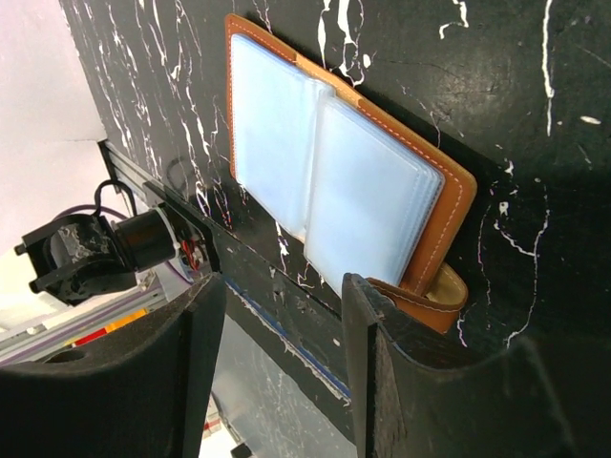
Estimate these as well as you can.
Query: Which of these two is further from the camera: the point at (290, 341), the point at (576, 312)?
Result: Comparing how far the point at (290, 341) and the point at (576, 312) are from the camera, the farther is the point at (290, 341).
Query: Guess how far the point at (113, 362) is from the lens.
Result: In camera coordinates, the point at (113, 362) has a depth of 6.8 cm.
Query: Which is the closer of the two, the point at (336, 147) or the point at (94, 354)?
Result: In the depth comparison of the point at (336, 147) and the point at (94, 354), the closer one is the point at (94, 354).
